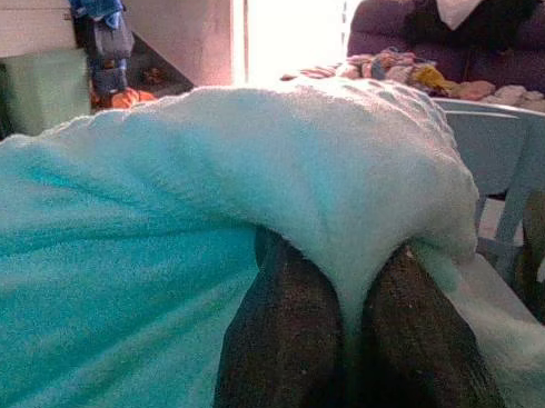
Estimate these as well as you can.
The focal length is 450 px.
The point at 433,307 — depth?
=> The point at 433,307 appears at a camera distance of 6.6 cm.
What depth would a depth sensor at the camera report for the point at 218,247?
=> The point at 218,247 has a depth from the camera of 9.9 cm.
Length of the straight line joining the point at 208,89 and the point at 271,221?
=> The actual distance between the point at 208,89 and the point at 271,221 is close to 4.8 cm.
